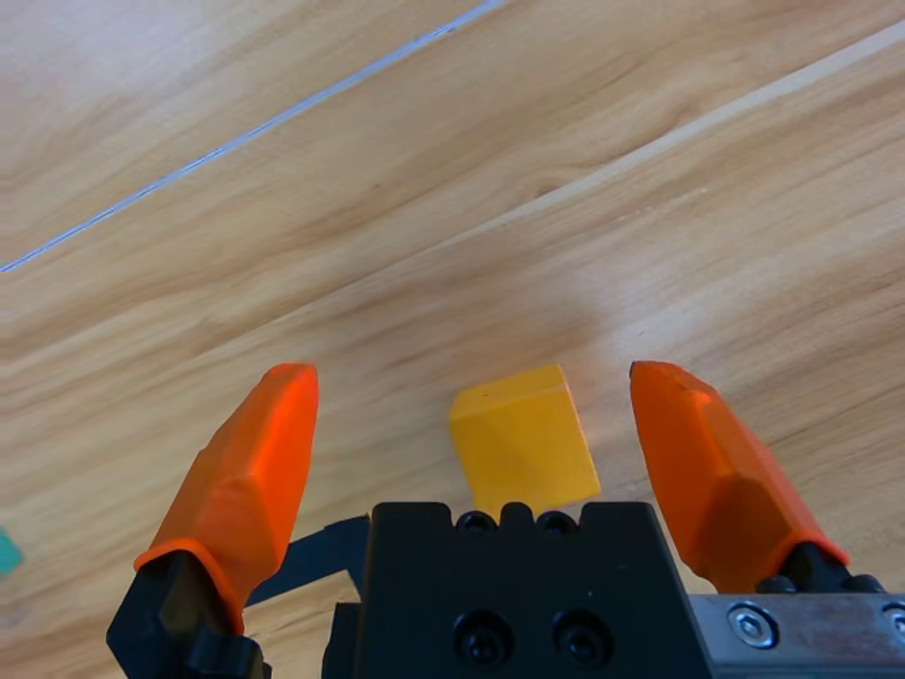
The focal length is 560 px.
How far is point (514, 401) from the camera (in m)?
0.173
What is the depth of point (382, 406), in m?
0.219
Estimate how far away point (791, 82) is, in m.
0.184
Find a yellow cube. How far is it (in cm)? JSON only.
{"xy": [519, 442], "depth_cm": 17.5}
